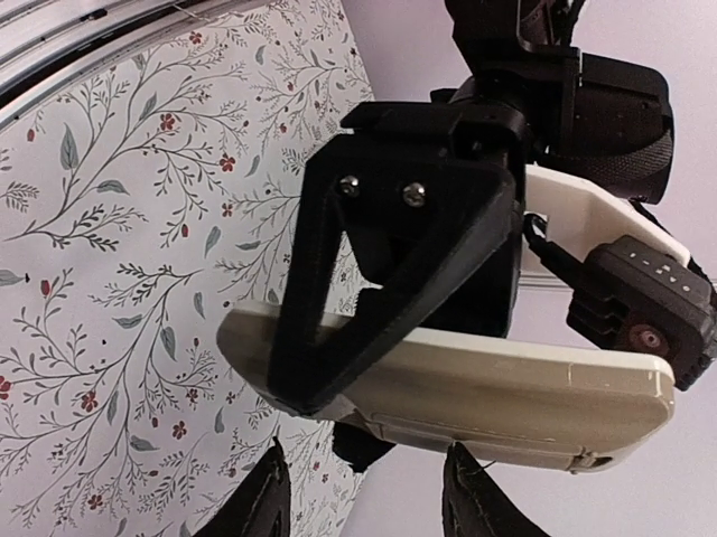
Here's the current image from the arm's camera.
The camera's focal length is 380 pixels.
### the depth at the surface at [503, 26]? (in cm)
15.7cm

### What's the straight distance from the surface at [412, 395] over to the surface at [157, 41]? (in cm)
33.6cm

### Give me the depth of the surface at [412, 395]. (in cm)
8.9cm

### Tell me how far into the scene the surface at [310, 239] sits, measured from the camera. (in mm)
108mm

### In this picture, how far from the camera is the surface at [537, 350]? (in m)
0.079m

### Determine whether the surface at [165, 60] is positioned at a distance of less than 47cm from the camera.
yep

